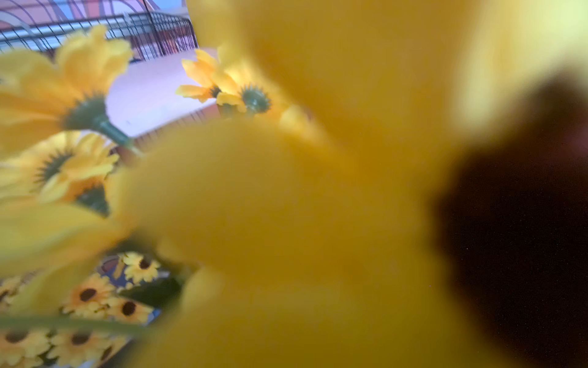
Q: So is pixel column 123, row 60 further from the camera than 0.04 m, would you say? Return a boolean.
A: true
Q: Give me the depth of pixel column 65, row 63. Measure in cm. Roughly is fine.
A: Its depth is about 6 cm.
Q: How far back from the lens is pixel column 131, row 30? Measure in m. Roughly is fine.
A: Close to 0.39 m.
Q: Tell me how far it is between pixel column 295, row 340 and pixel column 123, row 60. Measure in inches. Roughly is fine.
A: Approximately 3 in.
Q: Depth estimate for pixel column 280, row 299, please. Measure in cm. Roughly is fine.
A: Roughly 4 cm.
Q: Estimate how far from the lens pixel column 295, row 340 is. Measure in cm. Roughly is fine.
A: Roughly 4 cm.
